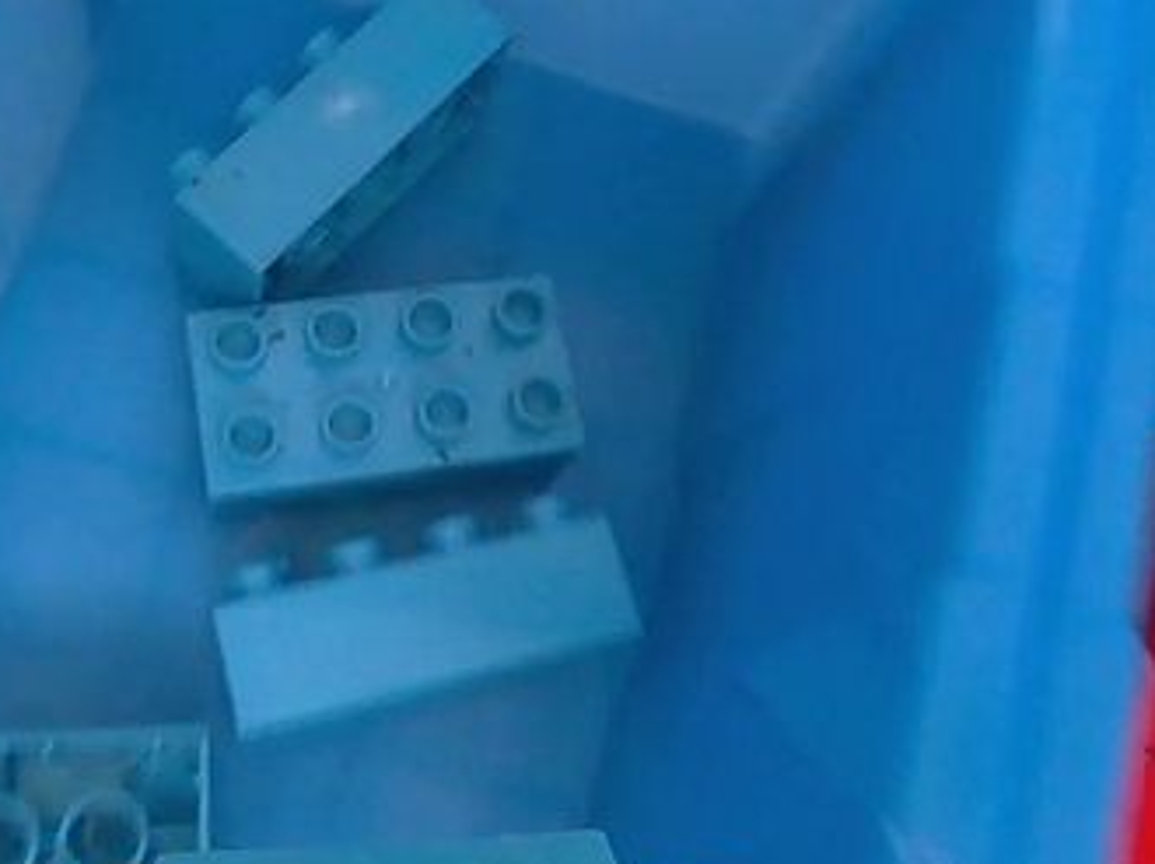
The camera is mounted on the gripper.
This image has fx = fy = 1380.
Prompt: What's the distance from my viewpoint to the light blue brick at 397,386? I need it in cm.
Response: approx. 22.8 cm

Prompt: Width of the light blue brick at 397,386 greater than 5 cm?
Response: no

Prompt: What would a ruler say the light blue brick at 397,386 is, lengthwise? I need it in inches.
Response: approx. 2.4 in

